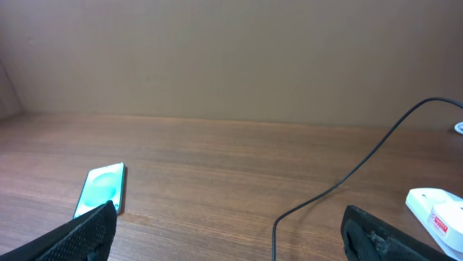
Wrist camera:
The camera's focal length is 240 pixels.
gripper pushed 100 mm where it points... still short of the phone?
yes
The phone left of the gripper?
yes
